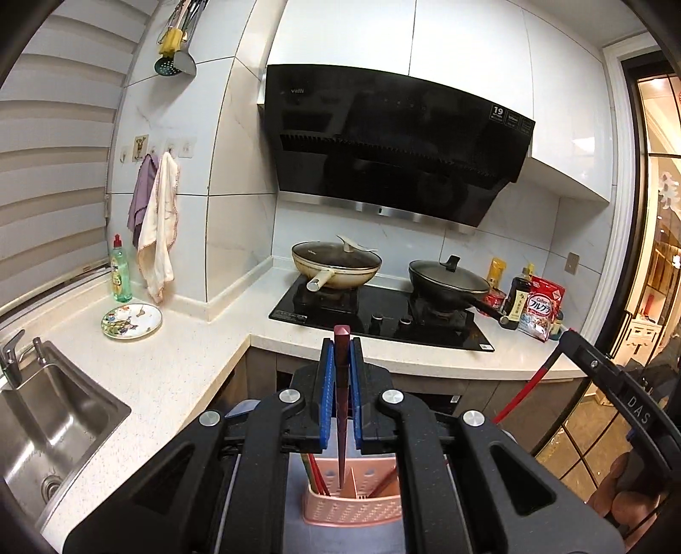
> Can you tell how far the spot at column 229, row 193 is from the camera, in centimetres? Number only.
69.8
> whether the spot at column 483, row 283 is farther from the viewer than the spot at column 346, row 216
no
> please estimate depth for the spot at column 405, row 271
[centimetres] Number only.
120.7
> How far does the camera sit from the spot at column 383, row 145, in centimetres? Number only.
75.6
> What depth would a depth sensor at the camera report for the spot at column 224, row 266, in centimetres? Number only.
75.7
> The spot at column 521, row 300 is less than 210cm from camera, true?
yes
